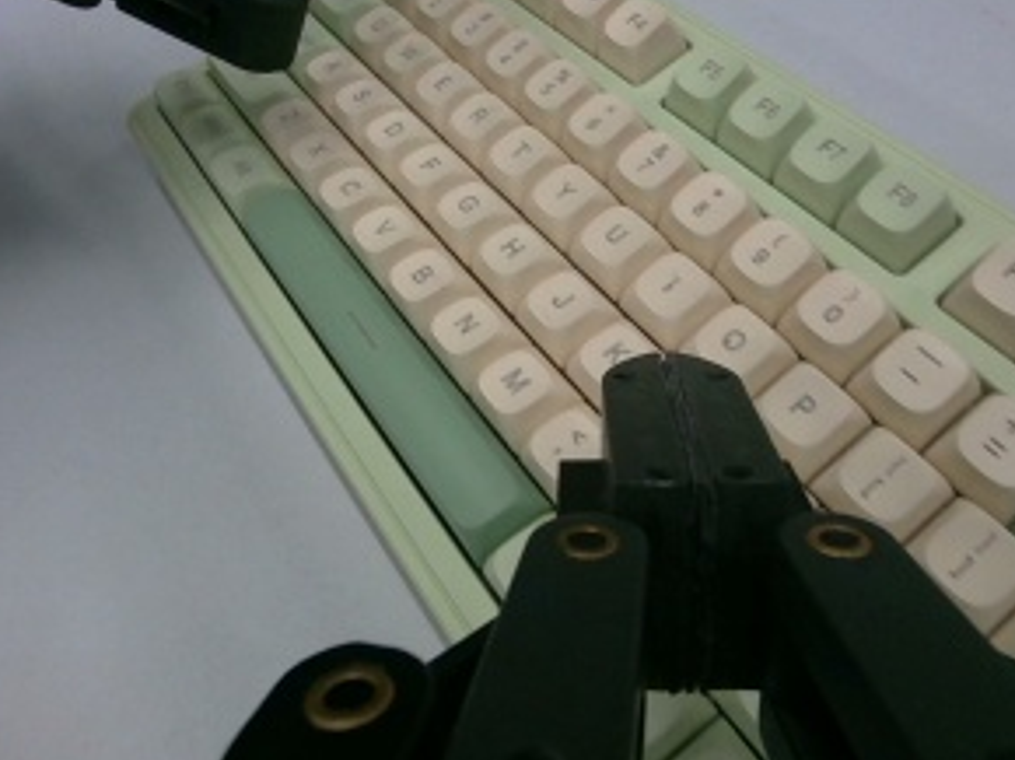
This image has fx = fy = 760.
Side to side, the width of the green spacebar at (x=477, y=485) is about 1.7 cm.
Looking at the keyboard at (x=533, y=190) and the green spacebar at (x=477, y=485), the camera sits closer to the green spacebar.
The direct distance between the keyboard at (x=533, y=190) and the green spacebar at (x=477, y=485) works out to 7.5 cm.
